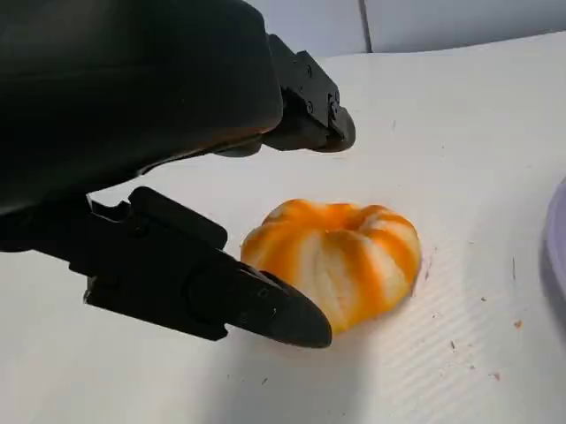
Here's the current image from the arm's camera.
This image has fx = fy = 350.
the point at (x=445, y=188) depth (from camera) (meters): 0.265
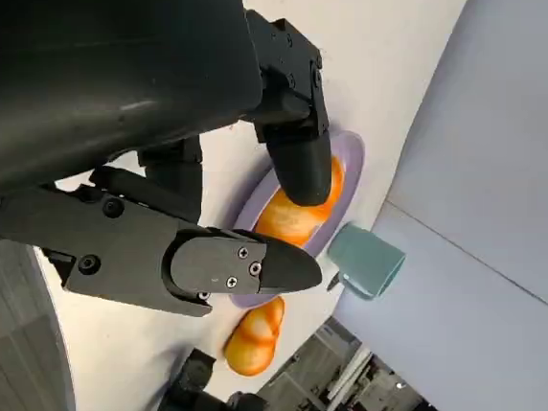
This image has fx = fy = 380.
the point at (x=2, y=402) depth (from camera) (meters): 1.181
